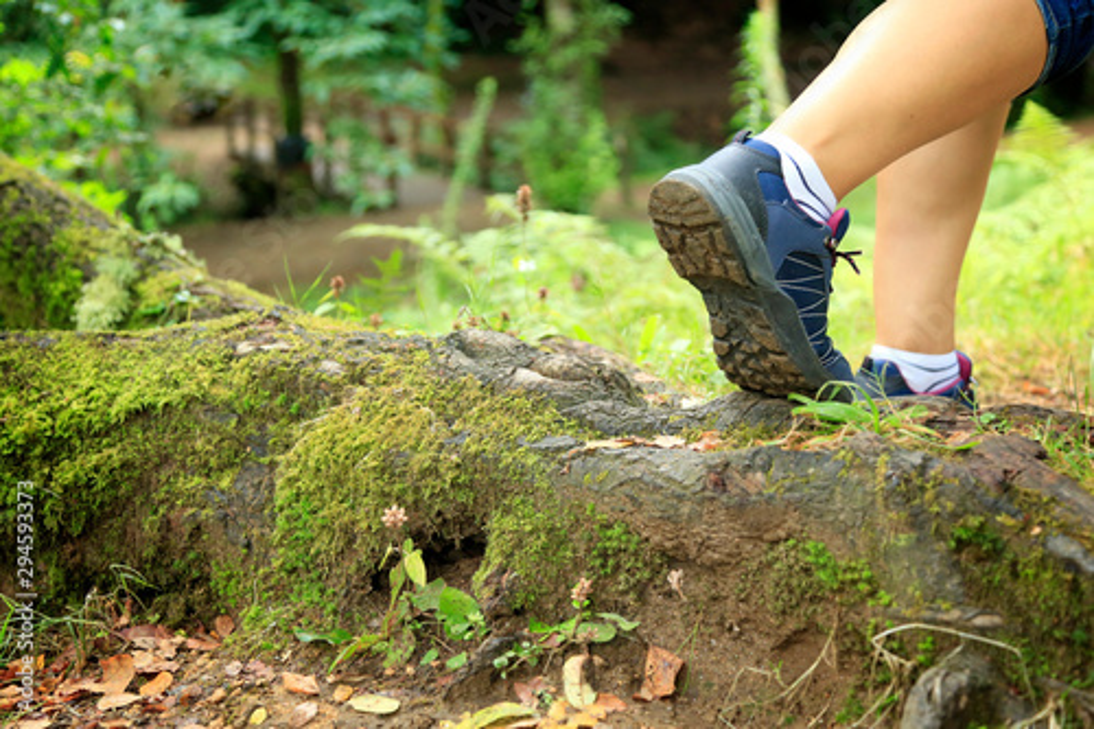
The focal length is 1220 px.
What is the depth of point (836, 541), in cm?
93.3
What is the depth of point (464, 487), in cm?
107.0
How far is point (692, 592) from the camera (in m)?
0.988
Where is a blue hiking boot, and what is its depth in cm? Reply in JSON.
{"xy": [755, 268], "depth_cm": 102.3}
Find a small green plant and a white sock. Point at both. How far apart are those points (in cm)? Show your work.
Small green plant: at (871, 417), depth ≈ 99.7 cm
White sock: at (804, 178), depth ≈ 105.0 cm
Offset across the image ≈ 20.7 cm
Depth offset = 105.0 - 99.7 = 5.3 cm
Straight-line distance = √(offset across the image² + depth offset²) = √(20.7² + 5.3²) = 21.4 cm
